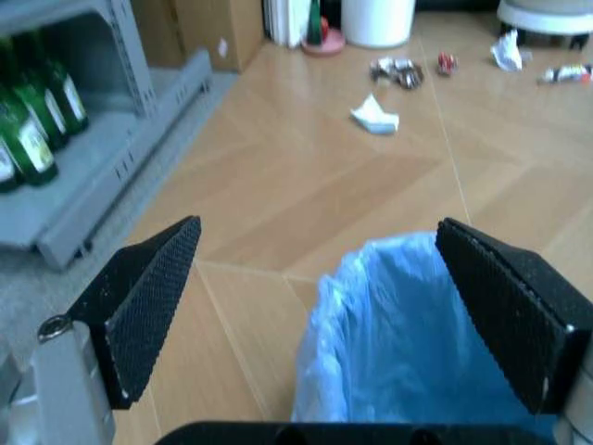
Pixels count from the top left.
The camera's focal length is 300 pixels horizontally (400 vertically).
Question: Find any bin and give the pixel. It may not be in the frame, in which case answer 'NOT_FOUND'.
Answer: column 418, row 342

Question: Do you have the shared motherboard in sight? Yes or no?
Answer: No

